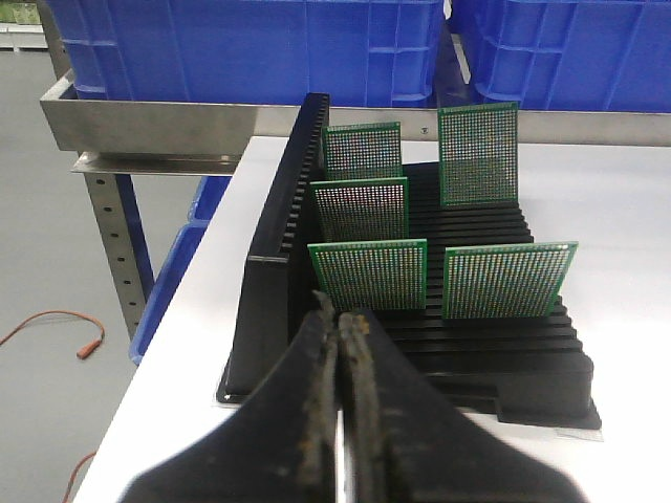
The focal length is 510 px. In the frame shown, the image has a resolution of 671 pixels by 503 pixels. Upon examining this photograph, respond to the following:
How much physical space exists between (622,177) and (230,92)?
0.424 meters

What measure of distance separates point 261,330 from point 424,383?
186 mm

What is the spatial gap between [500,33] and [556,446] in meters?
0.414

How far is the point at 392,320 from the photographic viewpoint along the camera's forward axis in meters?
0.299

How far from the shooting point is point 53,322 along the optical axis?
140.1cm

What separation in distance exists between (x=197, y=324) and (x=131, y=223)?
1.871 feet

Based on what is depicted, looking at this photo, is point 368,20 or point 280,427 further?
point 368,20

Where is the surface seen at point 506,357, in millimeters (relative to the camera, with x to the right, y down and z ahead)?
(90, 69, 273)

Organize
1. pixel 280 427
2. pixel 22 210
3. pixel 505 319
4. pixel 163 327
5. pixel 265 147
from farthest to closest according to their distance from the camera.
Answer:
pixel 22 210, pixel 265 147, pixel 163 327, pixel 505 319, pixel 280 427

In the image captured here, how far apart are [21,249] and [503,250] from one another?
1799 millimetres

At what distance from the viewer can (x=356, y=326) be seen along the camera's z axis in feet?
0.370

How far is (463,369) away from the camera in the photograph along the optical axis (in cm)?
27.0

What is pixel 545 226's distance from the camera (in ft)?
1.452

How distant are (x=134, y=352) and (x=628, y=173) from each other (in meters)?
0.733

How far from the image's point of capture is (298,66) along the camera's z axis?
56.1cm

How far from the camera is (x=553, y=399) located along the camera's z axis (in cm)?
27.2

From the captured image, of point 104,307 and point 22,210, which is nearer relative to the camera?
point 104,307

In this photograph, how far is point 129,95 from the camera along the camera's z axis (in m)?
0.593

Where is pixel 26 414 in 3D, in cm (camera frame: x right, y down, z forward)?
(-69.3, 41.7, 115.9)

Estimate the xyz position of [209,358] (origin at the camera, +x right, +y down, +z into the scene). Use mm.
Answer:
(-78, 80, 317)

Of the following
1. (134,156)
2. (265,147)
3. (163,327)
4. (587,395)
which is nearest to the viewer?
(587,395)

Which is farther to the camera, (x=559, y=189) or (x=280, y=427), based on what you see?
(x=559, y=189)

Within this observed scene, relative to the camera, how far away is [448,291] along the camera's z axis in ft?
0.901
